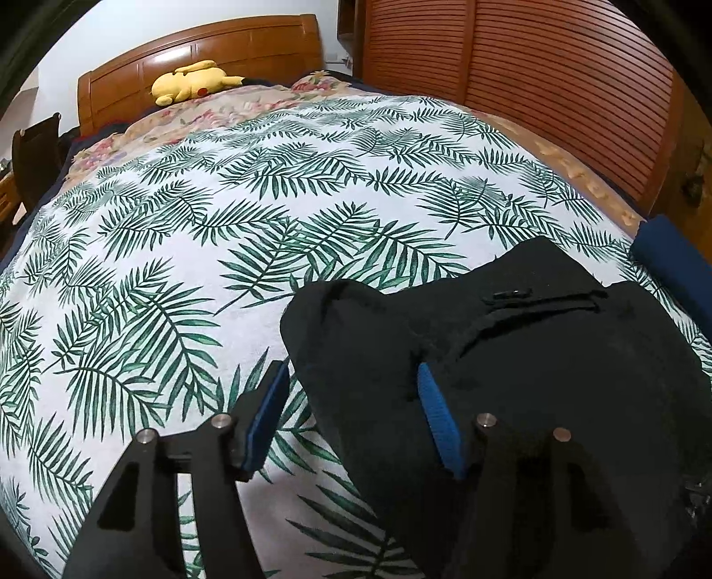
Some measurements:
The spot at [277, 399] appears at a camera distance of 9.3 centimetres.
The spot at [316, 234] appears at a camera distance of 24.1 centimetres.
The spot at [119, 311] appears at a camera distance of 17.1 centimetres.
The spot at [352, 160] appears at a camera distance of 34.8 centimetres.
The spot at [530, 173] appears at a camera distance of 34.2 centimetres.
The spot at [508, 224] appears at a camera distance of 26.1 centimetres.
